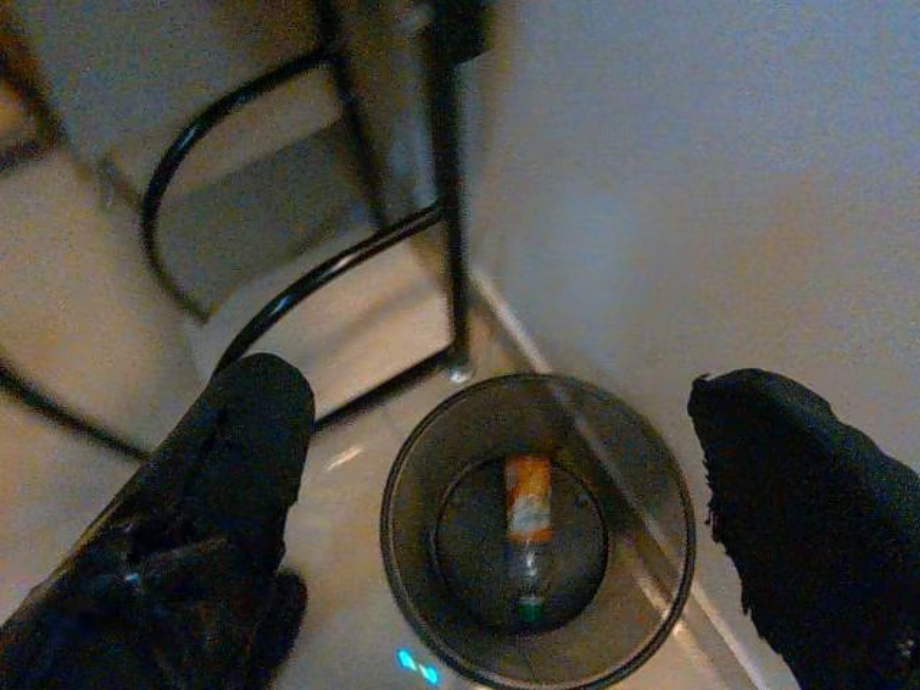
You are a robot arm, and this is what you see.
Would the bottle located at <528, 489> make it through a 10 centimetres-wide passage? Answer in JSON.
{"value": true}
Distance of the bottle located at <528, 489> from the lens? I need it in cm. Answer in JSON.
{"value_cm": 67.2}
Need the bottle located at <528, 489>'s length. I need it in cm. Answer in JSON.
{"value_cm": 18.3}
